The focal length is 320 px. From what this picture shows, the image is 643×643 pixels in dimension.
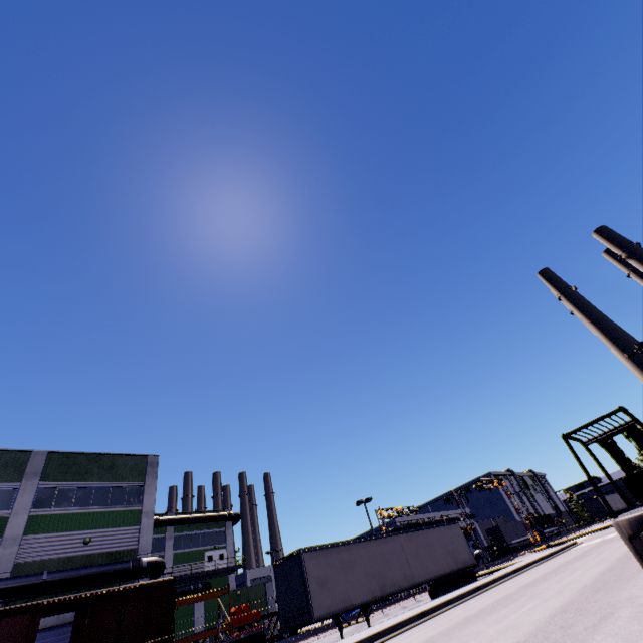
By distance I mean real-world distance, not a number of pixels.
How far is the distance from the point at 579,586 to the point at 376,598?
11.5m

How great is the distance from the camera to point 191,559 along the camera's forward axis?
130 ft

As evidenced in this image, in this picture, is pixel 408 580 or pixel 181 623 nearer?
pixel 408 580

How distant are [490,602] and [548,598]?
154 inches

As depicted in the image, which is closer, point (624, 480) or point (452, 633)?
point (624, 480)

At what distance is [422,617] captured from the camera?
12984 mm

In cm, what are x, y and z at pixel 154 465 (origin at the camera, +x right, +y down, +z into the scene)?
(-1479, 1275, 2842)

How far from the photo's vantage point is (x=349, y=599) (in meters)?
15.9

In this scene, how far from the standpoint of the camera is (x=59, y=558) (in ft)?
69.9

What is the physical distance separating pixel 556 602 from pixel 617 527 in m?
6.53

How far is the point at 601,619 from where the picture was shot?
211 inches

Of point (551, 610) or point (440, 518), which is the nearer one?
point (551, 610)

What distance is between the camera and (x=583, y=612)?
6.16 meters

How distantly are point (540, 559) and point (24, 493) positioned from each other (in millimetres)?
35556

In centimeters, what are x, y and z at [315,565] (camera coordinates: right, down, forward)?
(-28, 1216, 1605)

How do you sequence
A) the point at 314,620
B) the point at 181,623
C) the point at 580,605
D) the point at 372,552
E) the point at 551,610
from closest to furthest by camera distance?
the point at 580,605
the point at 551,610
the point at 314,620
the point at 372,552
the point at 181,623

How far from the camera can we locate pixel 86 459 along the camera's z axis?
2575 cm

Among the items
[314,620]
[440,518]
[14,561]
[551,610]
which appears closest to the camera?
[551,610]

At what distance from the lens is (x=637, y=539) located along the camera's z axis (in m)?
3.50

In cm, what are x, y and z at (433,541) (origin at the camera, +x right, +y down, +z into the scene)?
(770, 1509, 2209)

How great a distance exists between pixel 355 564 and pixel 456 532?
1105cm

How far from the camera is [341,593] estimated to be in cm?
1590

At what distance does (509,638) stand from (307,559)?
12.2 metres
